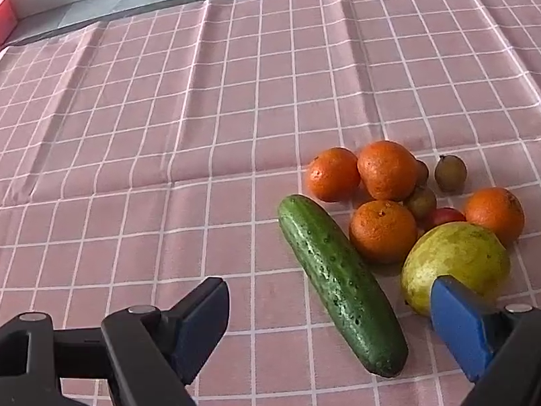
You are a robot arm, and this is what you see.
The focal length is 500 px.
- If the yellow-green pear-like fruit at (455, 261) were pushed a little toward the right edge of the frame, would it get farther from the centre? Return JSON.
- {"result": "yes"}
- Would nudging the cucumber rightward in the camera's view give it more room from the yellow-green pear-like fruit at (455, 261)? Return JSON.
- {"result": "no"}
